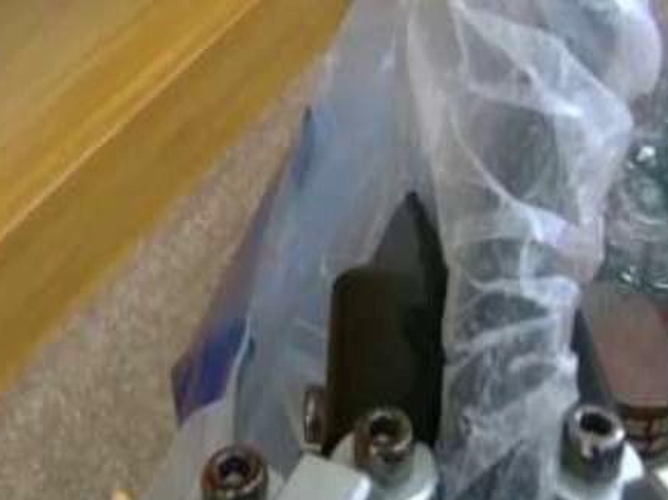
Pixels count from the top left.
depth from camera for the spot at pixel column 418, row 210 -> 125 mm.
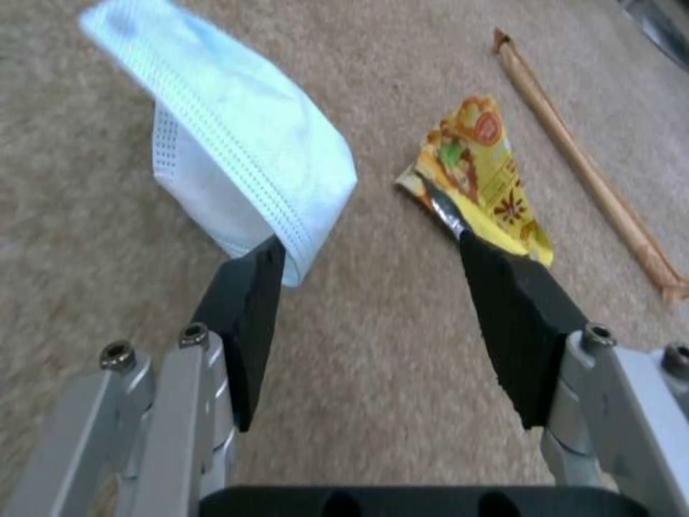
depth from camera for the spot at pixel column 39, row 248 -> 135 mm.
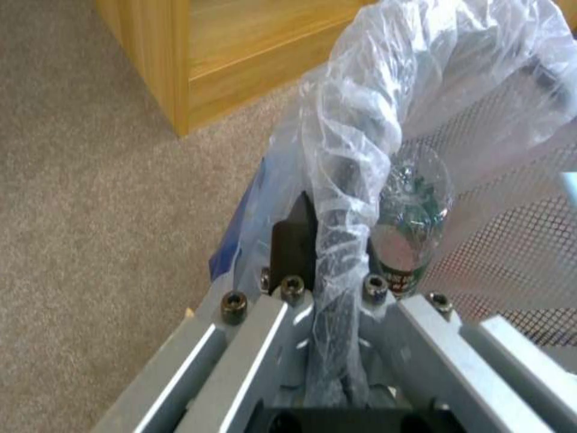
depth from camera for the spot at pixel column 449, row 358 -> 70 mm.
